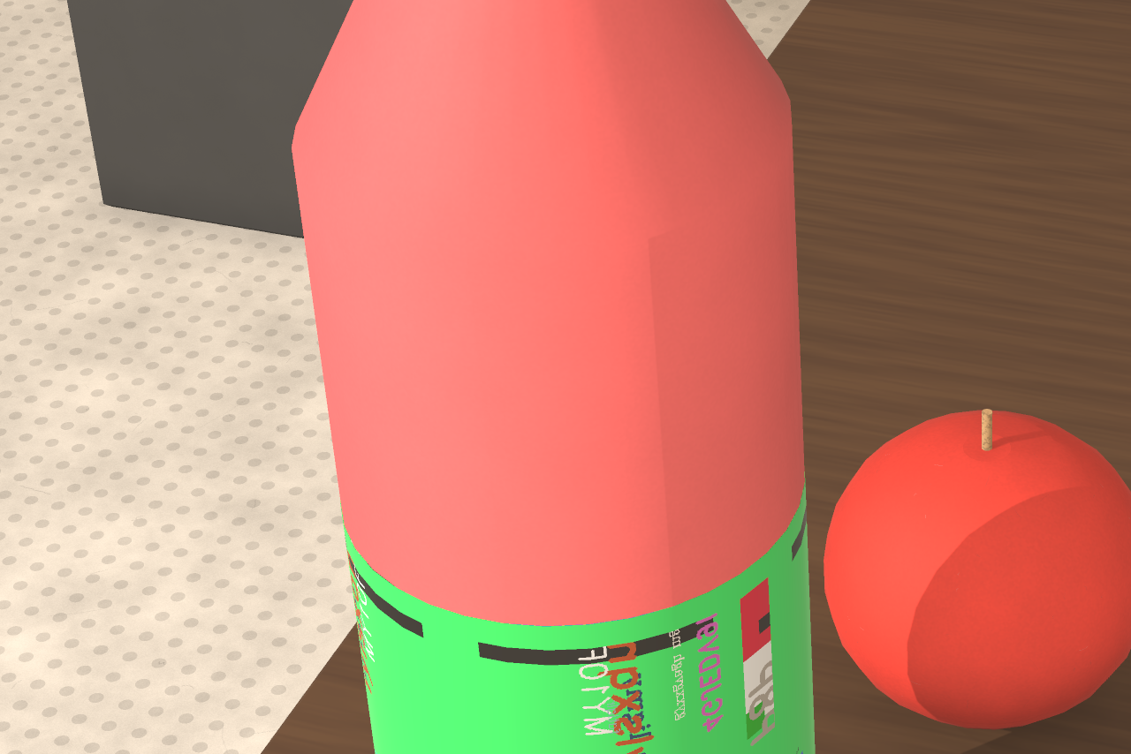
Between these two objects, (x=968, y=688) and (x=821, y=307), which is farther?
(x=821, y=307)

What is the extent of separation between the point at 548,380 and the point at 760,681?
89 mm

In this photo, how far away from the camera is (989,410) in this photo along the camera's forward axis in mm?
736

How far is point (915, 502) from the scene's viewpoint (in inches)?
28.90

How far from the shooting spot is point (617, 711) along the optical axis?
57.6 centimetres

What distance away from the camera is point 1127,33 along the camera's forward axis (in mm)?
1050

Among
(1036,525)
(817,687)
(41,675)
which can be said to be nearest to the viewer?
(1036,525)

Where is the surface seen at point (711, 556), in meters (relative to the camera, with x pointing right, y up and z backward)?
(0.026, -0.032, -0.566)

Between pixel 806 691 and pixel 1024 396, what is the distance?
11.25 inches

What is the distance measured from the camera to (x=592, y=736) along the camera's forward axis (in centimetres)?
57.9

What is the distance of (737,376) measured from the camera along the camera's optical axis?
21.67 inches

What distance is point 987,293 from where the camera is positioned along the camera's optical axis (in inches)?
36.46

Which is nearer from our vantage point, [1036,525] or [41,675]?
[1036,525]

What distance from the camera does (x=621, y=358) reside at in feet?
1.752

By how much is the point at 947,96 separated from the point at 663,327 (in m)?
0.508

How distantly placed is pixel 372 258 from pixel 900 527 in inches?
9.24

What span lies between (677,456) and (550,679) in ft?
0.168

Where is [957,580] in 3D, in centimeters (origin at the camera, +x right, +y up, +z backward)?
(8.9, -4.7, -72.4)

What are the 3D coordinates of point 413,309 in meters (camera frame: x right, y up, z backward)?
(-0.026, 0.011, -0.534)

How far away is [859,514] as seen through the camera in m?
0.745

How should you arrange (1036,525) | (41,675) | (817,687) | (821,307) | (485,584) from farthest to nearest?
(41,675)
(821,307)
(817,687)
(1036,525)
(485,584)

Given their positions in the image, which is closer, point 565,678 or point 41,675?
point 565,678

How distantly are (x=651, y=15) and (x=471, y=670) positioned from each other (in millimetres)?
128
